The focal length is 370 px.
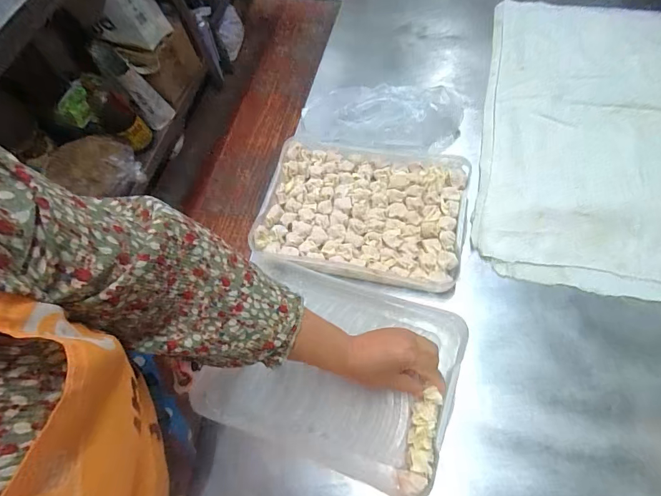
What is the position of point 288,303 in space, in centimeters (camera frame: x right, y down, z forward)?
(-4.2, 5.7, 38.9)

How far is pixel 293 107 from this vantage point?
1746mm

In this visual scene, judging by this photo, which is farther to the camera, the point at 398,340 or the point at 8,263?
the point at 398,340

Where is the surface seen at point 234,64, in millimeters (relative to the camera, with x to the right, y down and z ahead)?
(-458, -887, 1851)

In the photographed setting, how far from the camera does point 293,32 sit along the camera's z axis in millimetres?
1964

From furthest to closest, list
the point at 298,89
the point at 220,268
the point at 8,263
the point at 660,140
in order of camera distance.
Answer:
the point at 298,89, the point at 660,140, the point at 220,268, the point at 8,263

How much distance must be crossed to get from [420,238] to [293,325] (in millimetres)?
246

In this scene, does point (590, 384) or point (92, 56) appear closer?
point (590, 384)

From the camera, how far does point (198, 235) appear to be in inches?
13.16

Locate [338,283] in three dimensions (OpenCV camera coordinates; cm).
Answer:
(1.3, 5.0, 53.1)

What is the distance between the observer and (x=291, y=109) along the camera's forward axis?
173.8cm

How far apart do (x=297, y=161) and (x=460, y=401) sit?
0.430 metres

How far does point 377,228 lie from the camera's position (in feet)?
1.799

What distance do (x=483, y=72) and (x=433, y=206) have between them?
0.323m

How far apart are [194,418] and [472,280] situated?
15.66 inches

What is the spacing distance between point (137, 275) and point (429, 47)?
70.5 centimetres

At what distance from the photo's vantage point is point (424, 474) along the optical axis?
0.405m

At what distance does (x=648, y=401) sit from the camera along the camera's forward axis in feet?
1.350

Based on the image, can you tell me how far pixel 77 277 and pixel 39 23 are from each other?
135.6 cm

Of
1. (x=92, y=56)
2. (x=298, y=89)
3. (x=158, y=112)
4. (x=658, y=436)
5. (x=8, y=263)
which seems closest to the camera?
(x=8, y=263)

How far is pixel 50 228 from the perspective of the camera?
22.9 centimetres

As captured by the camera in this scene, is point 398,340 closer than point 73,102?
Yes

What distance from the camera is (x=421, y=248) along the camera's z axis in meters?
0.526
